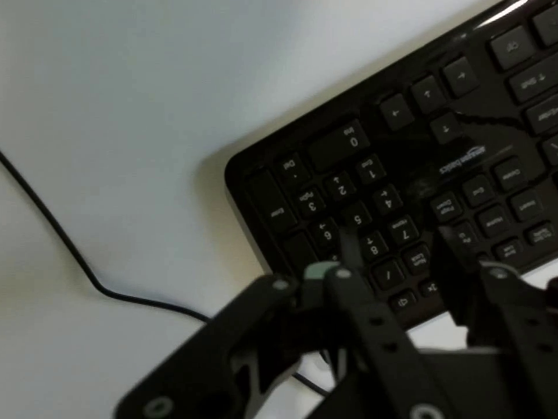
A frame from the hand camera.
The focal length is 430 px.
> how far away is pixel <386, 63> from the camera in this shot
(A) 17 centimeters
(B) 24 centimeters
B
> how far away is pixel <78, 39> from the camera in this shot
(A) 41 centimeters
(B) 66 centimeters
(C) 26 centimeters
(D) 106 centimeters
C
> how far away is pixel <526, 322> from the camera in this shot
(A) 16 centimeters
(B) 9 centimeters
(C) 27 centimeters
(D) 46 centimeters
B
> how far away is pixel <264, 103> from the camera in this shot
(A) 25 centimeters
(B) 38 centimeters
A
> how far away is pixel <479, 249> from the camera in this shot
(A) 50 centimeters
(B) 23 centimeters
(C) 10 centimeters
B
